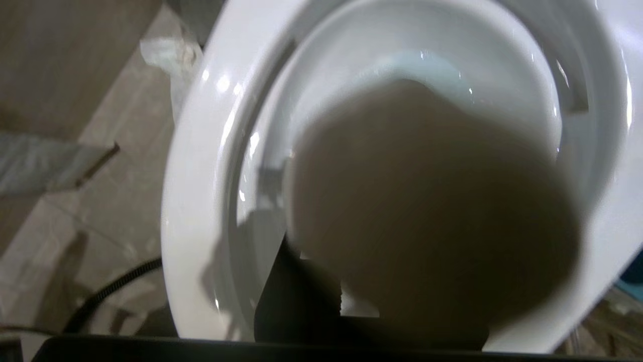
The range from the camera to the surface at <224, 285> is twenty-six centimetres.
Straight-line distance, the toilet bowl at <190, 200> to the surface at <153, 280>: fifty-two centimetres.
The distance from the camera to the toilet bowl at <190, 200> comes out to twenty-five centimetres.
